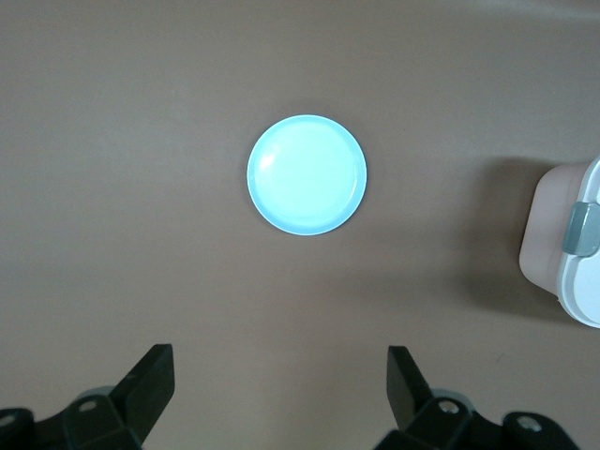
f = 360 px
<question>How far forward of the tool tip is the light-blue plate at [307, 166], along the tool axis? Reply in plain English.</question>
<answer>The light-blue plate: 42 centimetres.</answer>
<question>The light-blue plate left of the gripper? Write 1 for yes and 0 for no.</question>
<answer>0</answer>
